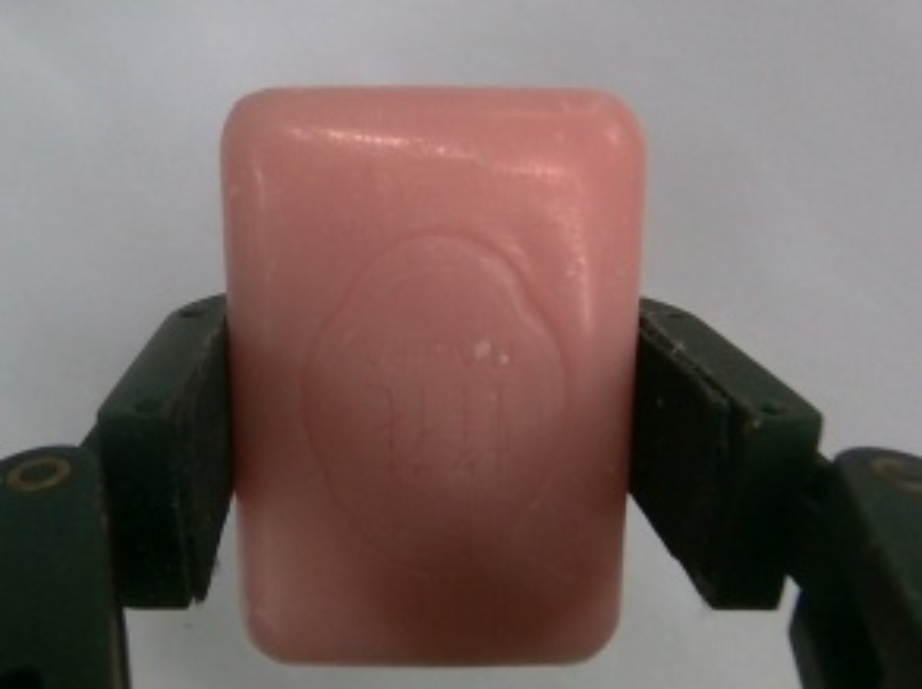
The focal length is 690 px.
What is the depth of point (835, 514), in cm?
6.2
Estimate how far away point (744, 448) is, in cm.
6.5
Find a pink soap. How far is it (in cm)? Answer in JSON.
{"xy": [432, 206], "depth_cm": 7.3}
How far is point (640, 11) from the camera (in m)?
0.148
